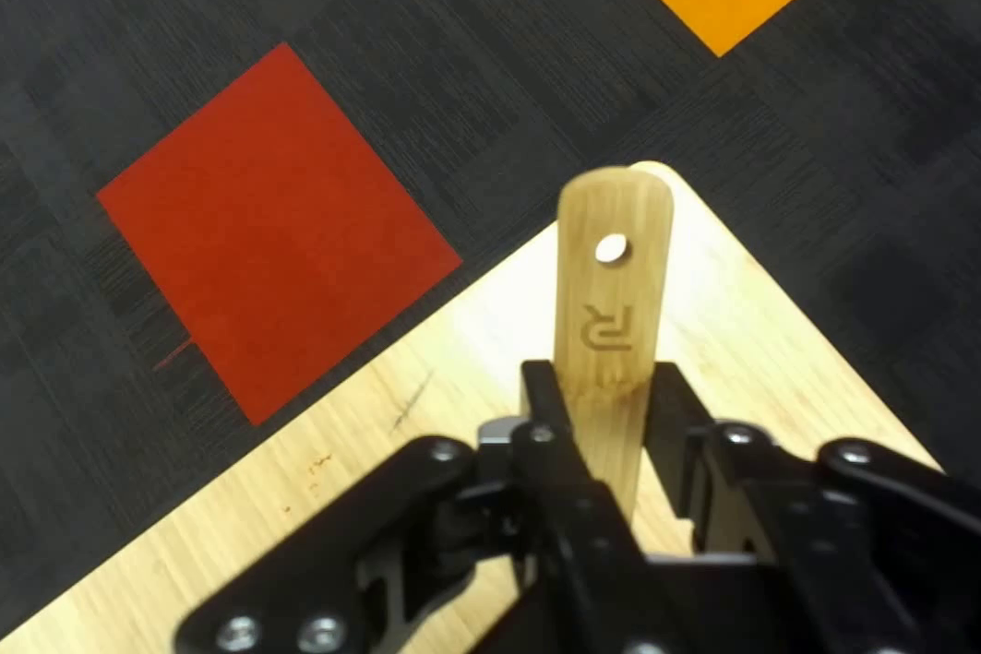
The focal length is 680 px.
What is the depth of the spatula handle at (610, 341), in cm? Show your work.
Real size ~ 2.4 cm
Endpoints: (553, 335), (656, 347)
Apparent size = sqrt((656 - 553)**2 + (347 - 335)**2) = 104 px
Distance from the camera = focal length * real size / apparent size = 680 * 2.4 / 104 = 15.7 cm
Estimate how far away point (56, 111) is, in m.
1.475
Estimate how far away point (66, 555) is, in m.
1.316
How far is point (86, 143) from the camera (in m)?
1.452
